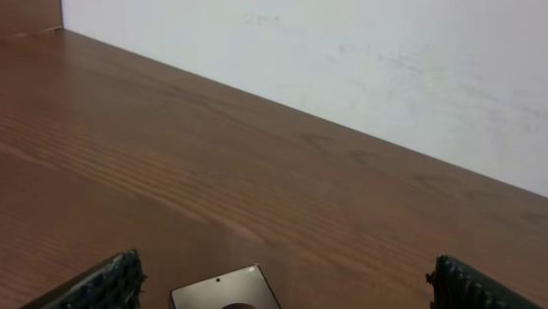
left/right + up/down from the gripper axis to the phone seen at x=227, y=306 Left by 5.0cm, down by 13.4cm.
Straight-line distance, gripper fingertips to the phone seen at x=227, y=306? 17.3cm.
